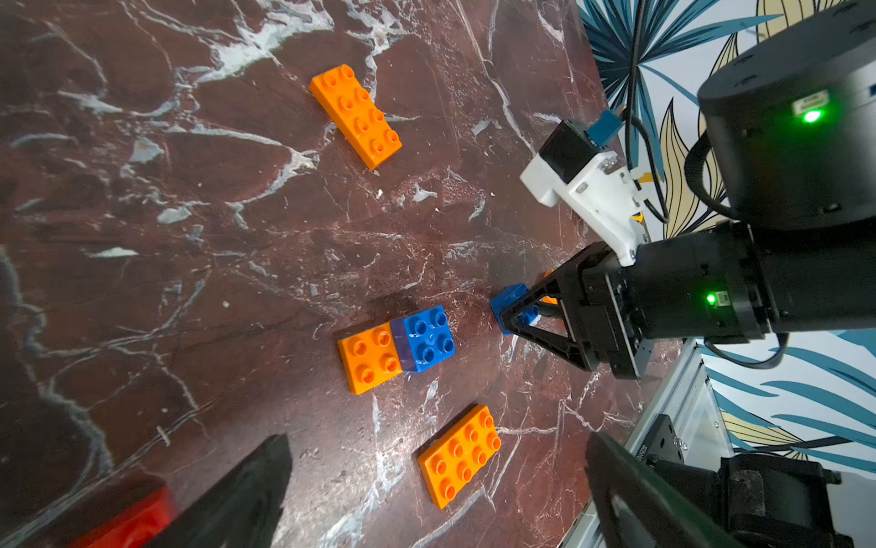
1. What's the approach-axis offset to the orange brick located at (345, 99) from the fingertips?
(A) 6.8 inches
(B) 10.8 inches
(A)
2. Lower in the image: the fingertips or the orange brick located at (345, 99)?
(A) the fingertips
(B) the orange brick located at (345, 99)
(A)
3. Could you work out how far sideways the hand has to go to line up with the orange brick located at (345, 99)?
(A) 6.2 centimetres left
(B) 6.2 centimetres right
(A)
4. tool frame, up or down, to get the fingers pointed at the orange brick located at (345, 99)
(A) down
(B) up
(B)
